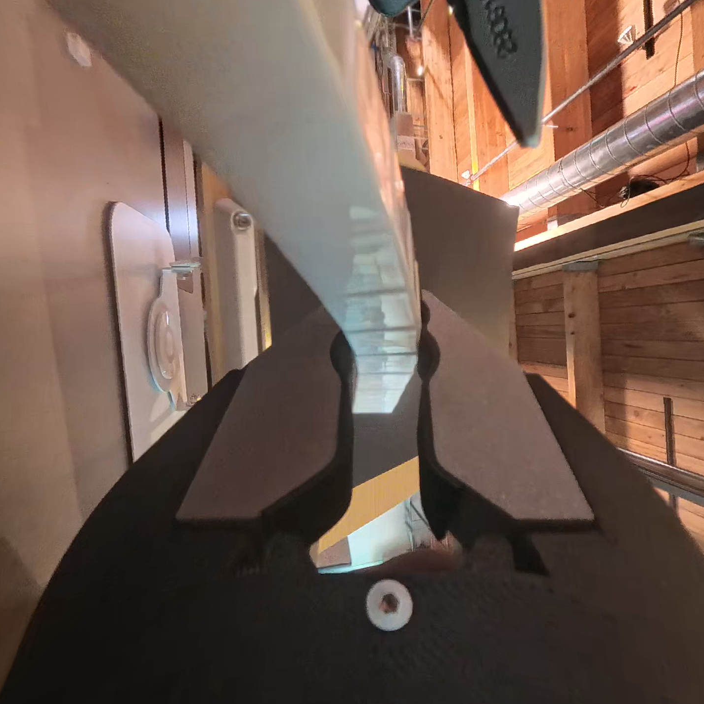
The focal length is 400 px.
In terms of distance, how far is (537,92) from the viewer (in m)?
0.072

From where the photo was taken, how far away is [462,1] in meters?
0.079

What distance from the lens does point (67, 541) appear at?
223mm

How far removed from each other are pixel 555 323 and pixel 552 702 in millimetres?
4228

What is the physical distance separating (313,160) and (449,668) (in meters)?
0.062

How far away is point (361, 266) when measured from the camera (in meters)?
0.072

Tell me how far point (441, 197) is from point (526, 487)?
386 mm

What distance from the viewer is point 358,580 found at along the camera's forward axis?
0.178ft

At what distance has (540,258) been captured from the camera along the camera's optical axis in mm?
2967

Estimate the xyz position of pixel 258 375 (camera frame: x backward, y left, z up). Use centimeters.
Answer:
(-9.5, 2.1, -0.5)

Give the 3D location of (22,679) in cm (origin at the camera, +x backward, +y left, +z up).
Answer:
(-5.2, 3.8, -3.8)

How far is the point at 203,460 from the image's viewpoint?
0.077 metres

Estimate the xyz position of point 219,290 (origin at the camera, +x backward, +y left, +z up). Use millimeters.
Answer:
(-256, 82, 40)

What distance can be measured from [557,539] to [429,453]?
0.95 inches

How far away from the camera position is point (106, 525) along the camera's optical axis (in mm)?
67

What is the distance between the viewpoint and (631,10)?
102.68 inches

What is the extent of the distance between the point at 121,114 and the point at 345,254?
0.356 m
